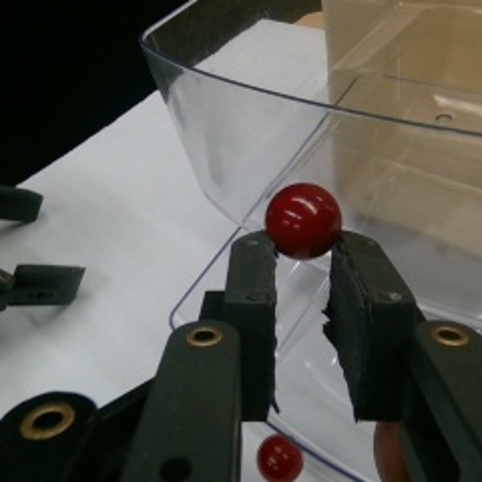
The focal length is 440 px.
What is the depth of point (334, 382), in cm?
20.8
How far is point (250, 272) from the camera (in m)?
0.087
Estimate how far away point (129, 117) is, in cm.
40.7
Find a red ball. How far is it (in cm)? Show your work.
Pixel: (280, 454)
Edge pixels: (258, 457), (302, 457)
Size in the image = 302 - 258 = 44 px
Real size ≈ 1.6 cm
Depth = focal length × real size / size in the image = 440 × 1.6 / 44 = 16.0 cm
